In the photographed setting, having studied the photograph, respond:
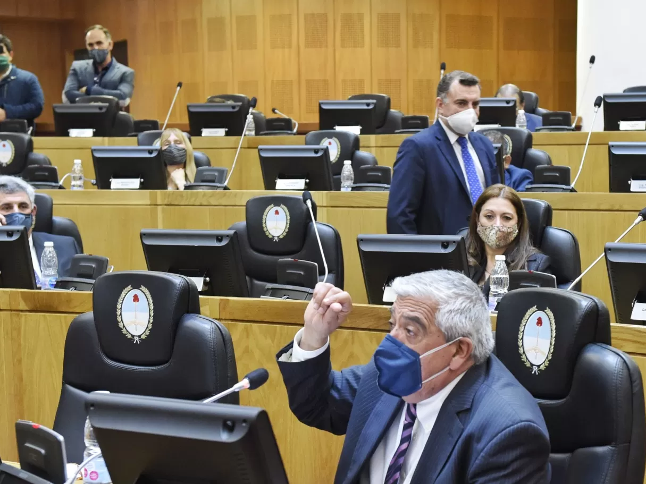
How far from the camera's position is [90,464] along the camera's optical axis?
2016 millimetres

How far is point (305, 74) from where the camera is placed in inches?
435

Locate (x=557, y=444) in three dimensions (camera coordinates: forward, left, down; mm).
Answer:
(1986, -507, 439)

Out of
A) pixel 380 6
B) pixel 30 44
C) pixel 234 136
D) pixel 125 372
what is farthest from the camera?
pixel 30 44

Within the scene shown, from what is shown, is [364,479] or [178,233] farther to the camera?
[178,233]

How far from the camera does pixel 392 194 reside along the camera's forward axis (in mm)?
3819

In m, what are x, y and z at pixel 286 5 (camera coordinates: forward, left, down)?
(10.92, 0.44, -2.82)

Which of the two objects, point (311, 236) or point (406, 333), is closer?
point (406, 333)

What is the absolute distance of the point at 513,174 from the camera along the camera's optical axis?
17.2ft

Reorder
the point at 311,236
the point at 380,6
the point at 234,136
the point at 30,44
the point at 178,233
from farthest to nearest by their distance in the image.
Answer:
the point at 30,44
the point at 380,6
the point at 234,136
the point at 311,236
the point at 178,233

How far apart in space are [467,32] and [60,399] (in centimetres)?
932

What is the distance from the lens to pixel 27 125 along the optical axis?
25.8 ft

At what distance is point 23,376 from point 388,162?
419 centimetres

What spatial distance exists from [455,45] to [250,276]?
7.45 m

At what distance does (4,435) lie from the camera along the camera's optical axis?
3.20 meters

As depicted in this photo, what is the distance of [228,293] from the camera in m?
3.25

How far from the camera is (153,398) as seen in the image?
54.1 inches

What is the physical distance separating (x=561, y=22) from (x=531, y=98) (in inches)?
127

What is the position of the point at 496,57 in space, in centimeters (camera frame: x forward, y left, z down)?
(1128, -214, -227)

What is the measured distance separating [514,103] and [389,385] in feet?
16.9

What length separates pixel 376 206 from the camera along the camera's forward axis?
195 inches

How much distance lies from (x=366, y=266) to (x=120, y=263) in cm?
257
